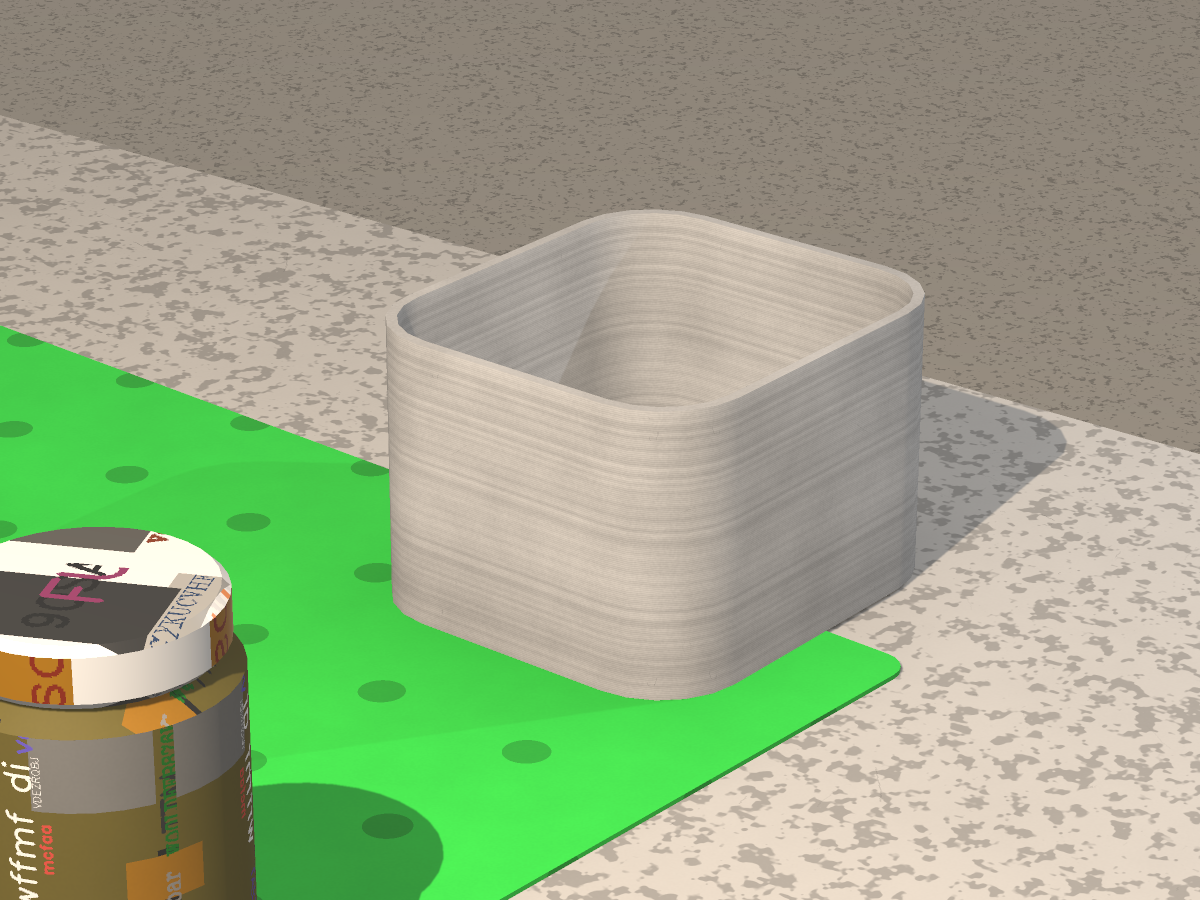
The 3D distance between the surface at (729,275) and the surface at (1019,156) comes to 2488 mm.
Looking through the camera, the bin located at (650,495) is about 1024 mm away.
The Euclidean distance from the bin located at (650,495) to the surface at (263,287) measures 338 mm.
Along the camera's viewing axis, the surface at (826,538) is 1074 mm out.
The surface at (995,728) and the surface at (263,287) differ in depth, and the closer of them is the surface at (995,728).
